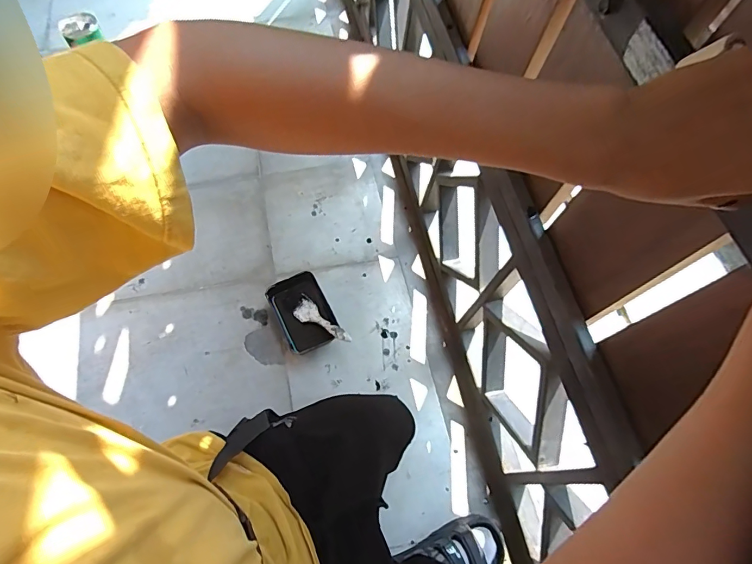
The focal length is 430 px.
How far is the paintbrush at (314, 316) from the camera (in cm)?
91.9
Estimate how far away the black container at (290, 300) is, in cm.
93.5
